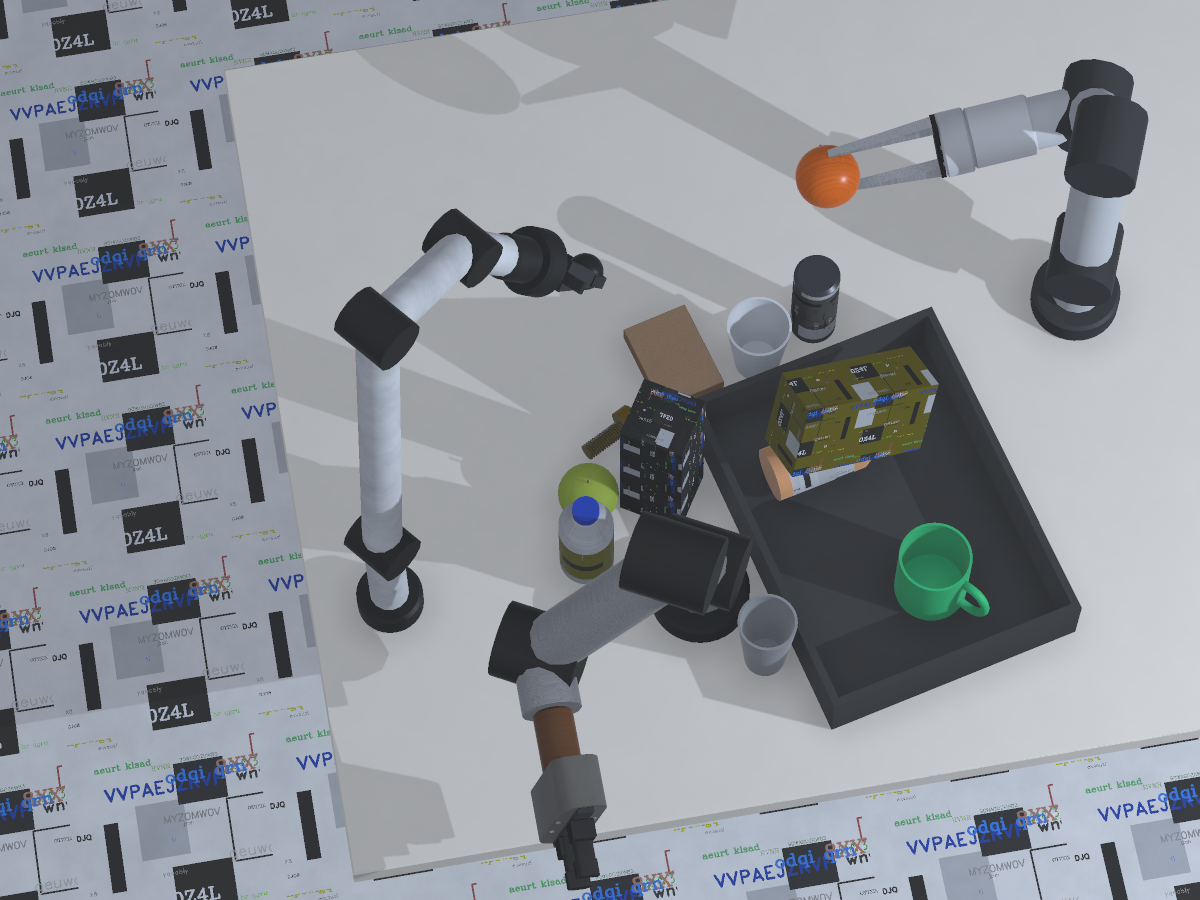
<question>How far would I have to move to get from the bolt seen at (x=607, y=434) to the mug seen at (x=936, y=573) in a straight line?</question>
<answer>1.3 ft</answer>
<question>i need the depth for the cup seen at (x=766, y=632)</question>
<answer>15.5 ft</answer>
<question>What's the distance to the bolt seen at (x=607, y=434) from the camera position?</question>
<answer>15.8 ft</answer>
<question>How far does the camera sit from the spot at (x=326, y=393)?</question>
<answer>16.0 ft</answer>
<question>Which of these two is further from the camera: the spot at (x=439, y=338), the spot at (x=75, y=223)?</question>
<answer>the spot at (x=75, y=223)</answer>
